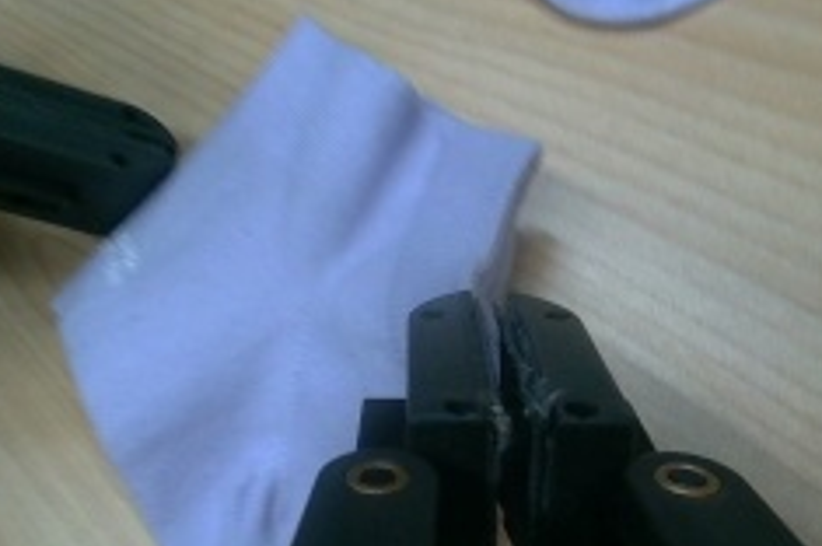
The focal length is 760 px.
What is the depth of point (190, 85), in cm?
19.1
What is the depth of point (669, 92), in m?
0.152
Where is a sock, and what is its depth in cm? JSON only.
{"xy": [285, 309], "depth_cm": 12.5}
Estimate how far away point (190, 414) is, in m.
0.122
